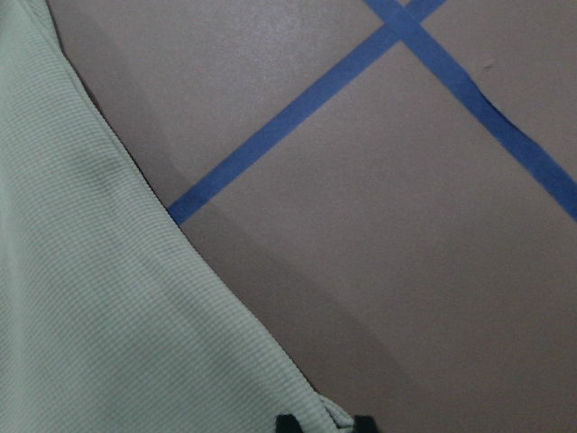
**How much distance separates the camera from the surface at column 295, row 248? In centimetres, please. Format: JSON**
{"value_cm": 17.5}

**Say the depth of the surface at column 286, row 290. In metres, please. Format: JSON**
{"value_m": 0.174}

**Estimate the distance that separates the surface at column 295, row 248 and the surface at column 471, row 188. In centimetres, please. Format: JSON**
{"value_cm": 7.4}

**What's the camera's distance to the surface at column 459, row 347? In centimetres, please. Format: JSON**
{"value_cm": 15.8}

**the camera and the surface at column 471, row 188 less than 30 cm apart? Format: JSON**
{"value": true}

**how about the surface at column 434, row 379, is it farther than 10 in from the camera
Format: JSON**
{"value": false}

